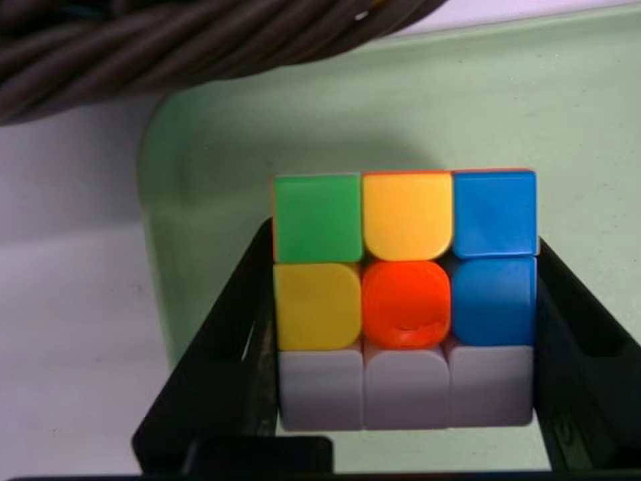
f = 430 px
farther from camera: the cube at (405, 294) or point (48, 346)? Point (48, 346).
Could you tell me how far apart point (459, 101) and the cube at (405, 294) really are? In centimeters, please. 8.6 cm.
What's the z-distance of point (211, 413) from the camera? In centimeters, please. 6.5 cm.
in the picture how much farther away point (300, 95) is than point (359, 401)
In centimeters, please. 5.6 cm.
